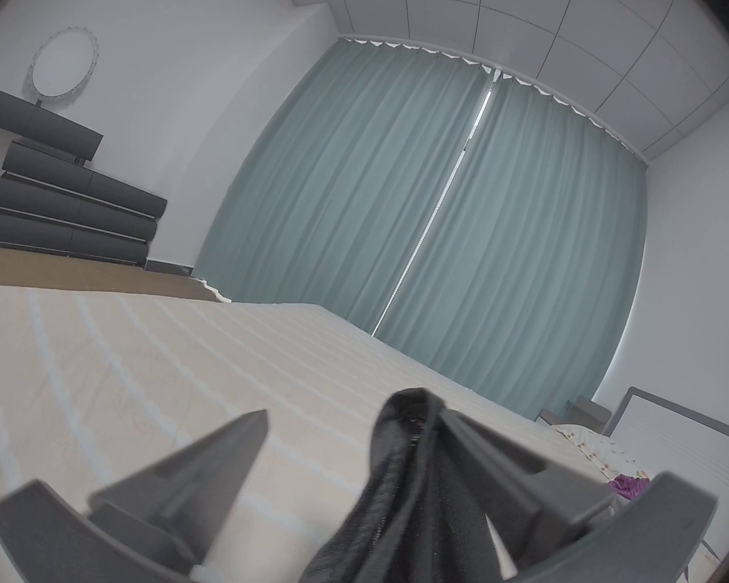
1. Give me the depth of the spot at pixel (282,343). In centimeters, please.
49.6 cm
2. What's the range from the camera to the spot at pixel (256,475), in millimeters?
159 mm
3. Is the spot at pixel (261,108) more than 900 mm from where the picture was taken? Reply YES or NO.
YES
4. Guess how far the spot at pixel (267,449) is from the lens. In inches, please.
7.8 in
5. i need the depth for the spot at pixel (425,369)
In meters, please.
0.978 m
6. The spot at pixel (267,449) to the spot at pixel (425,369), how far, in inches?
34.9 in
